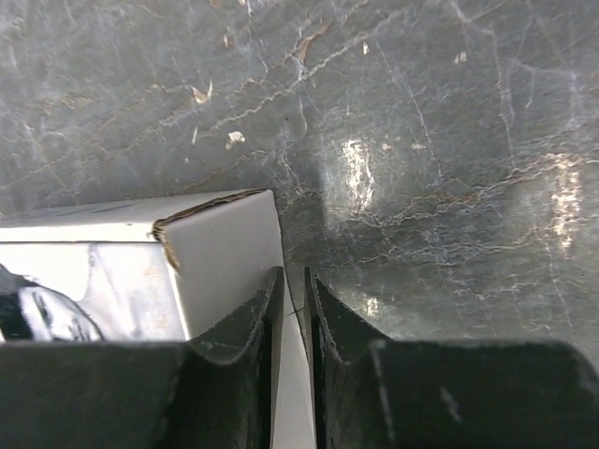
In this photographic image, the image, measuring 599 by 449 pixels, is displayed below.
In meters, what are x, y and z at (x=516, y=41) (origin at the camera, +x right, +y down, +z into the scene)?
(0.062, -0.052, 0.102)

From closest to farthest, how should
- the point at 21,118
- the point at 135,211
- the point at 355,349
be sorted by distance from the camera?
the point at 355,349 → the point at 135,211 → the point at 21,118

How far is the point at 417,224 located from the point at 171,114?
0.120m

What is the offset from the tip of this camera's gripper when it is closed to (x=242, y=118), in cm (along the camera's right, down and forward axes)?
(-2.1, -6.5, 0.3)

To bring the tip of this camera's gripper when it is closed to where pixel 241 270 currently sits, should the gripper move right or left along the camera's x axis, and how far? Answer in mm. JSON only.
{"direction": "left", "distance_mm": 19}

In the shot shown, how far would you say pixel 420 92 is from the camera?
4.62 inches

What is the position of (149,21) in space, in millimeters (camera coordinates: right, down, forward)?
(-66, -90, 160)

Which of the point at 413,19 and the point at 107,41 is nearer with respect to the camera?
the point at 413,19

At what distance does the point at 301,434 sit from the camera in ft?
0.567

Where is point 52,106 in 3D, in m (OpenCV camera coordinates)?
(-0.142, -0.069, 0.209)

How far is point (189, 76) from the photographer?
158 mm

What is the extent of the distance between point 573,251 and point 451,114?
56 millimetres

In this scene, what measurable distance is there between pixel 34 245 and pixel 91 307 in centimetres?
3.5

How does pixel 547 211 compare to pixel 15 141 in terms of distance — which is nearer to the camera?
pixel 547 211

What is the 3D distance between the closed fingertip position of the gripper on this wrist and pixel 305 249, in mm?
13

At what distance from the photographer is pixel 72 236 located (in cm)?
12.9

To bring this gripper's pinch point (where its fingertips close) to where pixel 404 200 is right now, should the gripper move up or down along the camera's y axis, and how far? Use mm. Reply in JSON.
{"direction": "up", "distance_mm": 30}

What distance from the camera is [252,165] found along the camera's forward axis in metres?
0.156

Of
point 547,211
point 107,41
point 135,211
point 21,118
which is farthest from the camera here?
point 21,118

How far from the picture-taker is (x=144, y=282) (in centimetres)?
11.6

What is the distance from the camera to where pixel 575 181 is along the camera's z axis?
105 millimetres

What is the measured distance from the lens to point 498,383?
3.2cm

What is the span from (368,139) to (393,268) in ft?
0.161

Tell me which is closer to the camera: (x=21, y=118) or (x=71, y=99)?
(x=71, y=99)

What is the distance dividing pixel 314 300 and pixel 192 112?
0.105m

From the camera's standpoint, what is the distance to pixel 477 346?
0.113ft
